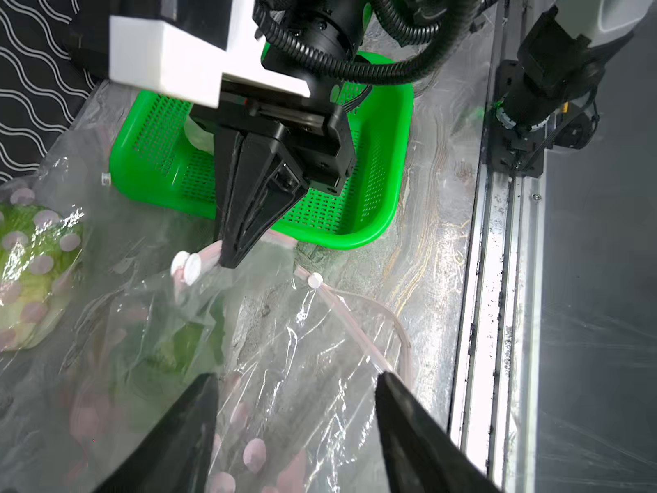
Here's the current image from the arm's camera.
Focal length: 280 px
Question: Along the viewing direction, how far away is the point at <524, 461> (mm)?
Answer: 339 millimetres

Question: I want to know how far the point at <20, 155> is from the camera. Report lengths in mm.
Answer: 425 millimetres

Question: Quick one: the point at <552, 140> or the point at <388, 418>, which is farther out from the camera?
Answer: The point at <552, 140>

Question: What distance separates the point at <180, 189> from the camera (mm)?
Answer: 422 millimetres

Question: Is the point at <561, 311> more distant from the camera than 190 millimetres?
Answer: Yes

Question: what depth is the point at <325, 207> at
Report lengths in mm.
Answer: 414 millimetres

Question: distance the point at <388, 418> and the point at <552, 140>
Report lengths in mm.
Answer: 508 millimetres

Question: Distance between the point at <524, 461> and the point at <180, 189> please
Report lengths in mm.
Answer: 555 millimetres

